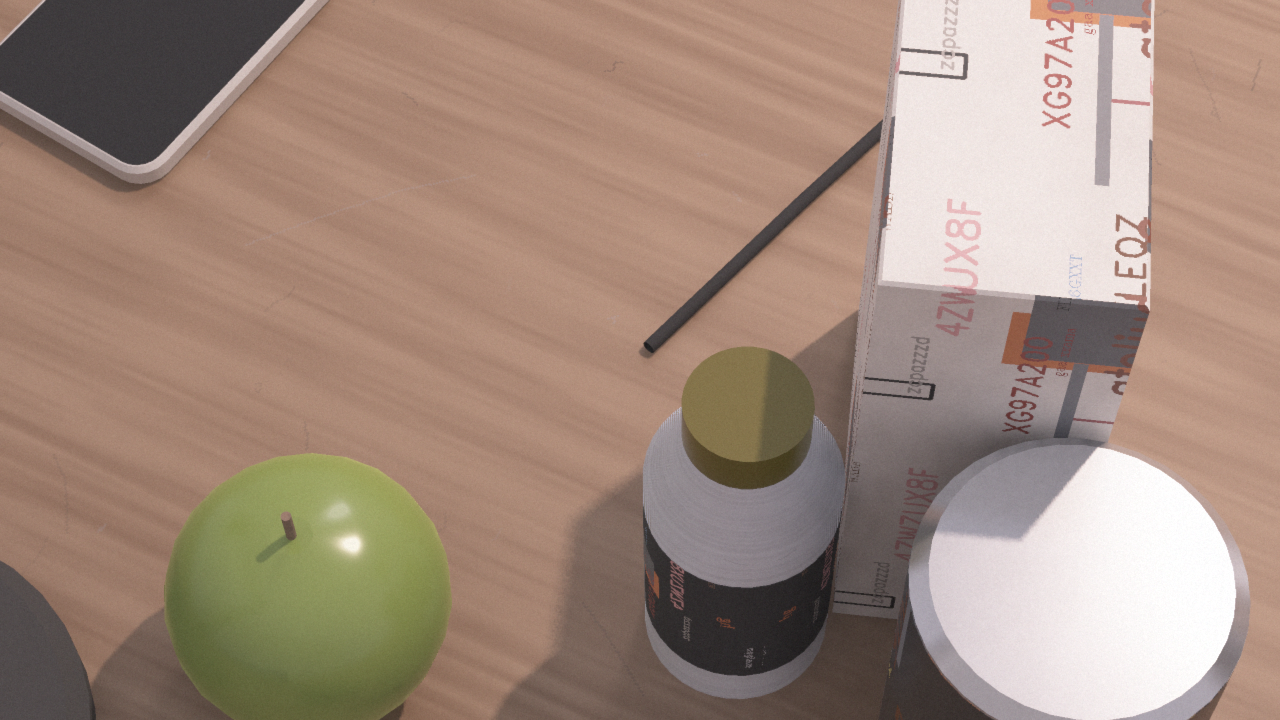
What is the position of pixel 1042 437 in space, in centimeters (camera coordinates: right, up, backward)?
(9.1, -1.8, -55.0)

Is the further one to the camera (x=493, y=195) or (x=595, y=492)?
(x=493, y=195)

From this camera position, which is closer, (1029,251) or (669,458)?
(1029,251)

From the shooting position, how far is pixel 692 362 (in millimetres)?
682

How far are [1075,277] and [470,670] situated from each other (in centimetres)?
21.2

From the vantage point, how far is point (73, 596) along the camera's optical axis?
25.46 inches

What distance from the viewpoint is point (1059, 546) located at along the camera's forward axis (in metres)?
0.529

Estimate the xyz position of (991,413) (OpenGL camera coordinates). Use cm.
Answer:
(7.9, -1.2, -54.4)

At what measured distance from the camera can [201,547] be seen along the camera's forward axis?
0.587 meters

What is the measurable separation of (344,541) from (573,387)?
0.377 ft

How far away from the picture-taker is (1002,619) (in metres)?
0.520

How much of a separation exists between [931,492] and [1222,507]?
11.9cm

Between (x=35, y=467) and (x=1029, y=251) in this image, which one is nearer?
(x=1029, y=251)

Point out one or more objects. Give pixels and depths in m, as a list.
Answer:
- box (994, 256): 0.507 m

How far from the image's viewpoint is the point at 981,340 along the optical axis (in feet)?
1.700

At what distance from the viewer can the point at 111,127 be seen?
0.716 metres

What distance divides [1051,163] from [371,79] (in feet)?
0.910

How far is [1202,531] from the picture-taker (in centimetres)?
53.1
